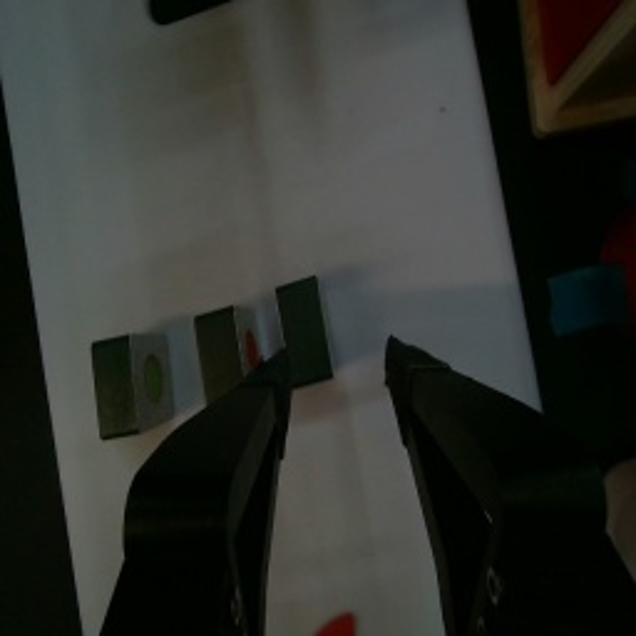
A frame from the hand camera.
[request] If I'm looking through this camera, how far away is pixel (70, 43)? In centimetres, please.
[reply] 24.0
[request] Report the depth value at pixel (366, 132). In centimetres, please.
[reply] 22.3
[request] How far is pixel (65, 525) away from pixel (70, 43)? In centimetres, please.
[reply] 22.2
